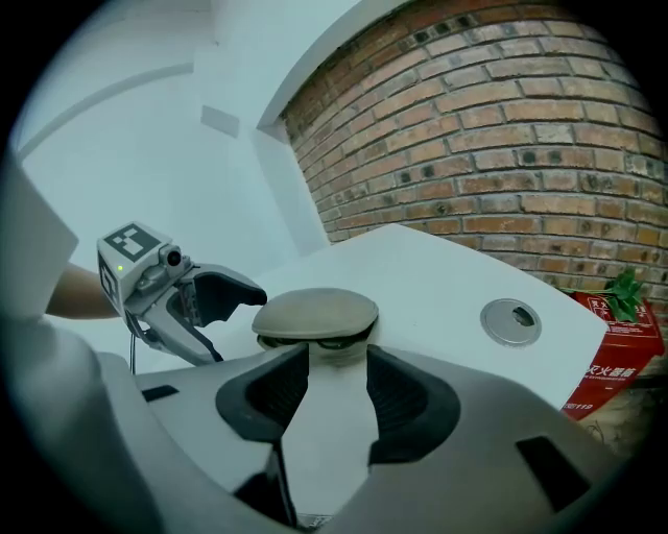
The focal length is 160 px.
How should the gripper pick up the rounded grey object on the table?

Close the jaws gently around its sides and keep it level as you lift.

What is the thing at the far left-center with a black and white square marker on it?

It's another gripper, with a forearm visible behind it.

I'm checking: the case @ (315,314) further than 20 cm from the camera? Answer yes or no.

no

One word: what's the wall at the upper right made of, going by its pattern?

Brick

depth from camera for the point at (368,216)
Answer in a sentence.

I'd say 63.5 cm.

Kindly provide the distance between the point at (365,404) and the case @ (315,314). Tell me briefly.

Roughly 9.2 cm in a straight line.

